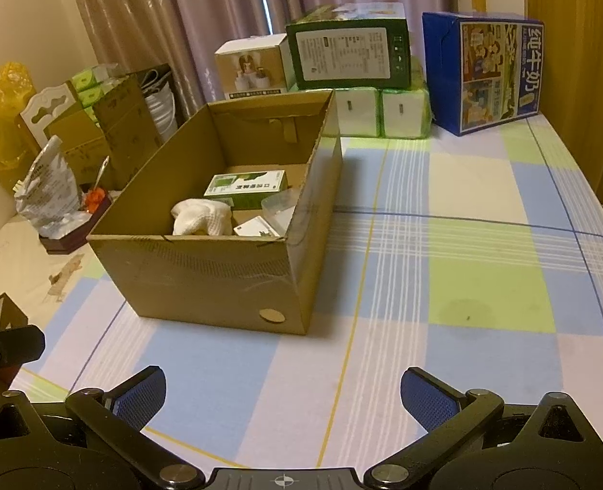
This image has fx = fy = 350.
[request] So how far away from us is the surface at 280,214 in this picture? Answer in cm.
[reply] Approx. 49.3 cm.
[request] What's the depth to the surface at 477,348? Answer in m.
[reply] Approx. 0.315 m.
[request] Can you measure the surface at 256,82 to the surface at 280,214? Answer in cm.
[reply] Approx. 32.4 cm.
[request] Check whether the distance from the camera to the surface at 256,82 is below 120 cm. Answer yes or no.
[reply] Yes.
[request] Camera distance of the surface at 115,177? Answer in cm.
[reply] Approx. 122.7 cm.
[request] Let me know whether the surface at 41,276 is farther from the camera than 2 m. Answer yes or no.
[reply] No.
